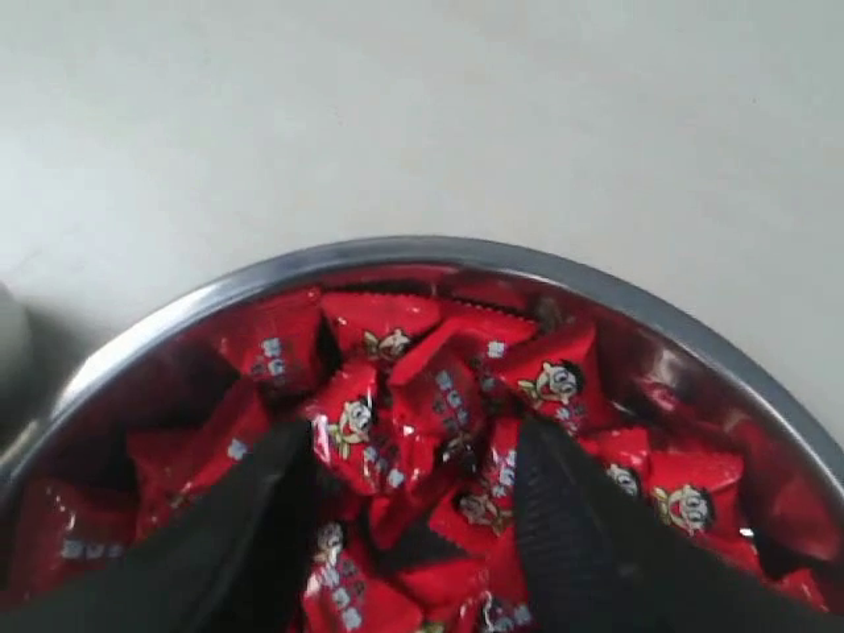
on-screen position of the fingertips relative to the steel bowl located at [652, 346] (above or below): below
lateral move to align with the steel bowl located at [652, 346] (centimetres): 5.8 to the right
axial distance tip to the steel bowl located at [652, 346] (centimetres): 4.4
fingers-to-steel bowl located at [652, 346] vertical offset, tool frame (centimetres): 0.2 up
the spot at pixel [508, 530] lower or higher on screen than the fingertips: lower
